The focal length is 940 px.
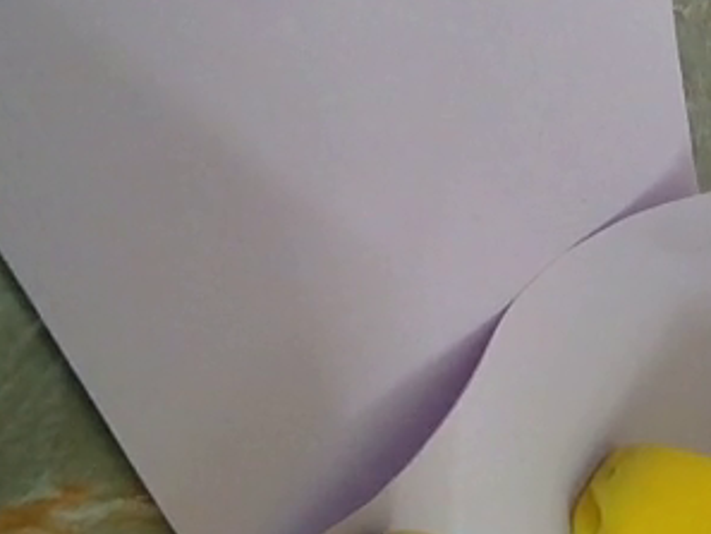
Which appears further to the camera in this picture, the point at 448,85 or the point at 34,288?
the point at 448,85

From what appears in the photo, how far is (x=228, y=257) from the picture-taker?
0.260 ft

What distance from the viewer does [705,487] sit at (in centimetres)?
12.8

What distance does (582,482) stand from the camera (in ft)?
0.45

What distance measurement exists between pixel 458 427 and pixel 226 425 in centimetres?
3.6

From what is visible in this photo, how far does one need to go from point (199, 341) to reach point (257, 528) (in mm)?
20

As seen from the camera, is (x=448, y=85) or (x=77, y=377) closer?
(x=77, y=377)

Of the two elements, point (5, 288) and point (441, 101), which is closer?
point (5, 288)

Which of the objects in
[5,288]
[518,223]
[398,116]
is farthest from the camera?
[518,223]

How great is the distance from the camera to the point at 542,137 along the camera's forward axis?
0.12m

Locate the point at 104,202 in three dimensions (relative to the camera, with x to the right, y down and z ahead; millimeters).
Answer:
(-18, -5, 69)

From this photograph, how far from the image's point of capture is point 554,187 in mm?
119

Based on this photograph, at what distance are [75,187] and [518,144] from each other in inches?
2.36

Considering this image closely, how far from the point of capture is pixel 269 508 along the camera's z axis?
8.8 centimetres

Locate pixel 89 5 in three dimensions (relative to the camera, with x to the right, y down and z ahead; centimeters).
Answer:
(-1.8, -1.8, 6.5)

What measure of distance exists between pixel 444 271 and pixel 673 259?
5.9 cm

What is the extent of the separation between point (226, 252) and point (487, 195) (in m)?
0.04

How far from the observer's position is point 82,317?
6.9 cm

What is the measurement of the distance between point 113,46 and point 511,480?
77 mm

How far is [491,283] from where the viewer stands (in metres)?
0.11

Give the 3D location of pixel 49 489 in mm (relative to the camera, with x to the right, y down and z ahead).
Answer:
(-22, 16, 70)

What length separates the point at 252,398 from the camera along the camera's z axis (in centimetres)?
8.4

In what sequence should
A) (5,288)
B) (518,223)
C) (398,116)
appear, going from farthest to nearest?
(518,223) → (398,116) → (5,288)
